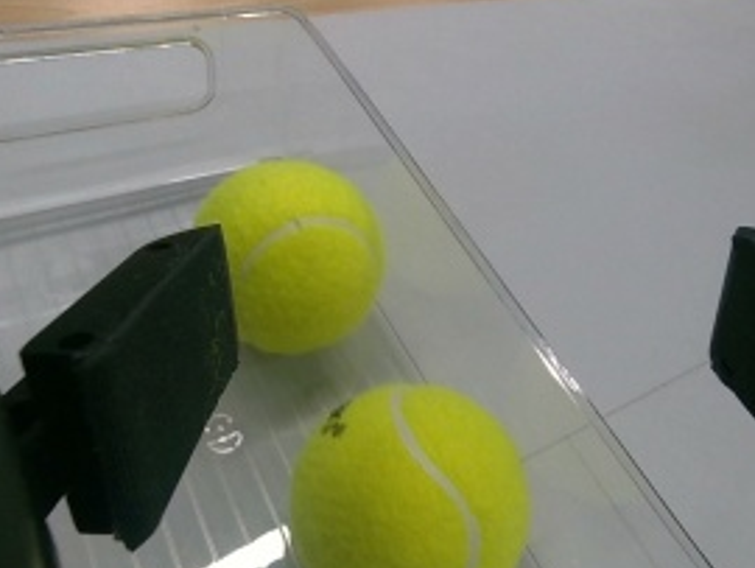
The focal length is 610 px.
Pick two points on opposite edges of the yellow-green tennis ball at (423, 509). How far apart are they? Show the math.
True size ≈ 6.3 cm
Edges: (292, 509), (529, 509)
Size in pixels = 529 − 292 = 237 px
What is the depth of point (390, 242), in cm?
27.5
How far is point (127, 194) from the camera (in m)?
0.26
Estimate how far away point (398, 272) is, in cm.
26.5
